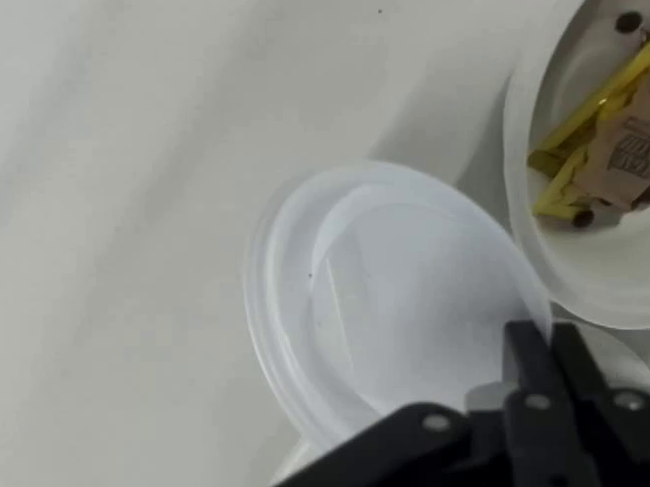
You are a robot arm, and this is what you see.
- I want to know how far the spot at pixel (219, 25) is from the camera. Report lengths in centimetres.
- Approx. 24.4 cm
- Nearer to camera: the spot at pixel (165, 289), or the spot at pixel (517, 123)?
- The spot at pixel (517, 123)
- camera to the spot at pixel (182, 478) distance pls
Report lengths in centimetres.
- Approx. 30.0 cm
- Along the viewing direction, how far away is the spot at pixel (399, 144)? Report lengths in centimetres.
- Approx. 27.6 cm
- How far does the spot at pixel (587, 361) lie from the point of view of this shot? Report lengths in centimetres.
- Approx. 13.9 cm
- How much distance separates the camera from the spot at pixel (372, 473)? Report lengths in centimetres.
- Approx. 10.4 cm
